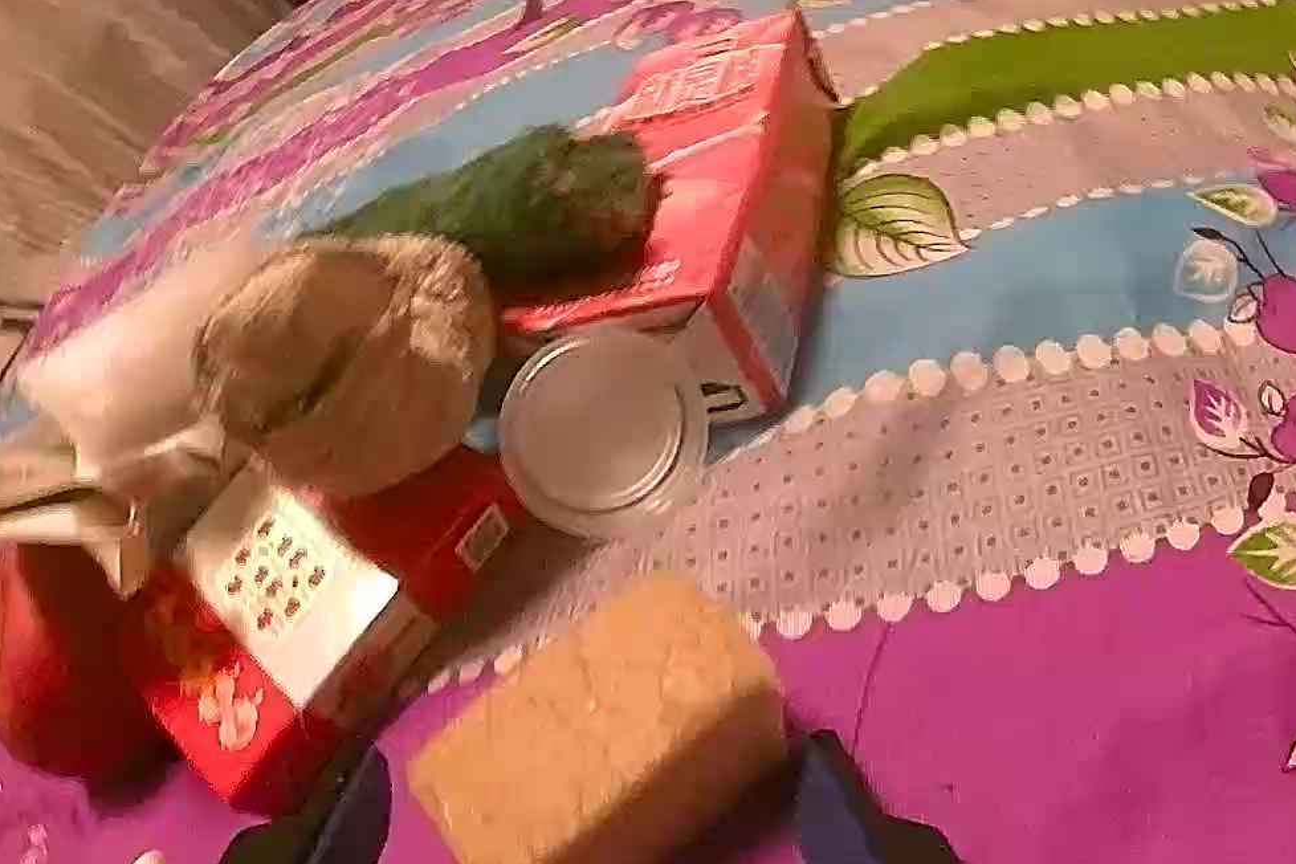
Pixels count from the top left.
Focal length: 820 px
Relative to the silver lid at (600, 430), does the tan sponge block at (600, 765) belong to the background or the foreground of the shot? The foreground.
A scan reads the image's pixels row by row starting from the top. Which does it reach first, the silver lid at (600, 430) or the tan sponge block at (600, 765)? The silver lid.
